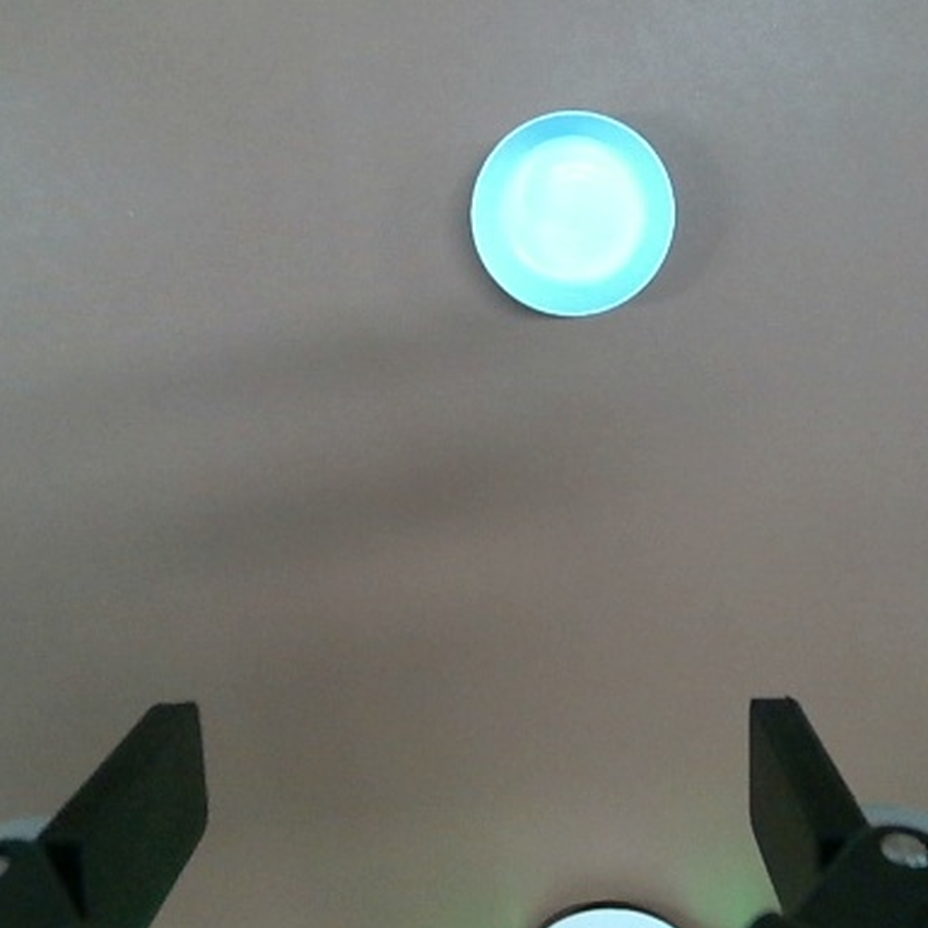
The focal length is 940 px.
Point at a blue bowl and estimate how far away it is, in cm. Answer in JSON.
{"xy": [574, 210], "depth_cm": 58.4}
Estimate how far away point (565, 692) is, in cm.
66.1
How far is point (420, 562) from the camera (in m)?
0.646
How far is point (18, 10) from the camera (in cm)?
58.3
